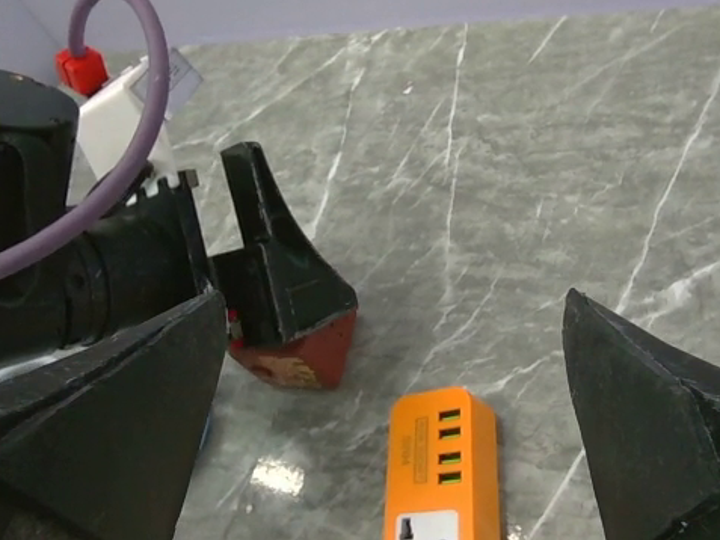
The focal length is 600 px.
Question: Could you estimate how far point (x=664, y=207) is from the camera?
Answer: Its depth is about 36.5 cm.

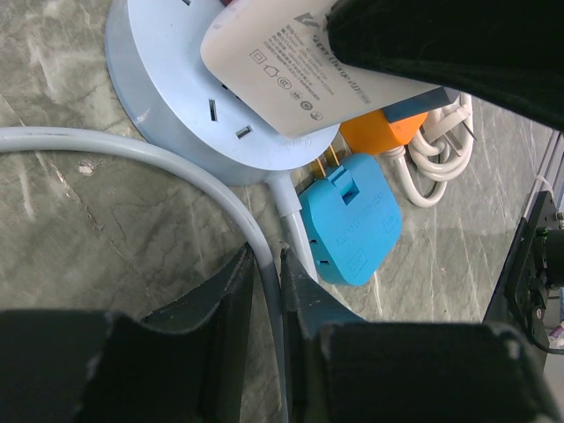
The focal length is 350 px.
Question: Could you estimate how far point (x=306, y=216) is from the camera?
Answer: Its depth is about 16.4 cm.

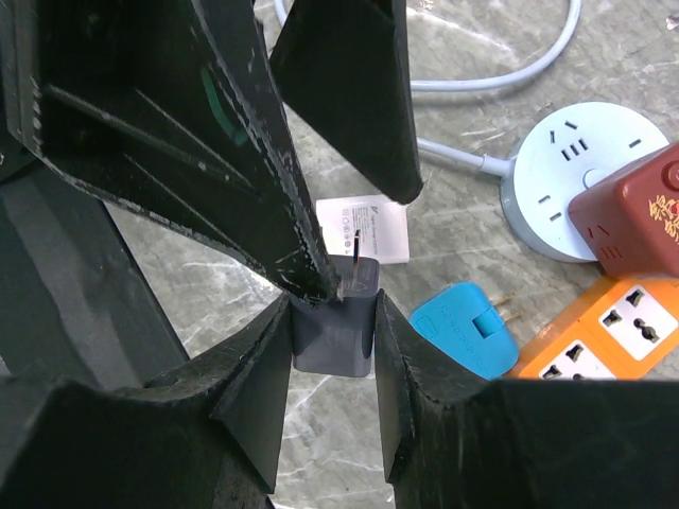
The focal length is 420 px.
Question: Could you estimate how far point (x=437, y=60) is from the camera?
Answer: Its depth is about 29.8 cm.

